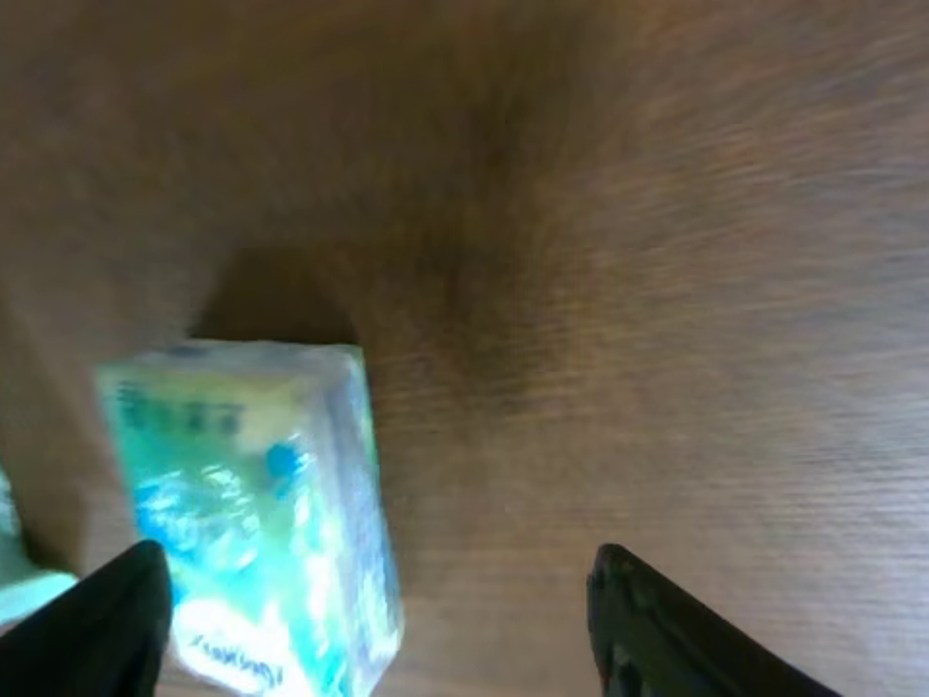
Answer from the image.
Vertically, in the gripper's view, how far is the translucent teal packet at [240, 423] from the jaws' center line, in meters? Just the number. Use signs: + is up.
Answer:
+0.013
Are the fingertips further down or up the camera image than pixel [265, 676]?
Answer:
up
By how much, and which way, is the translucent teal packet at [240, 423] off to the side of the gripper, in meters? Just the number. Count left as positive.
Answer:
+0.023
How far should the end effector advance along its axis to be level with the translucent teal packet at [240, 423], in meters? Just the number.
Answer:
0.022
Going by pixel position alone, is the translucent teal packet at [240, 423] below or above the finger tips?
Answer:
above
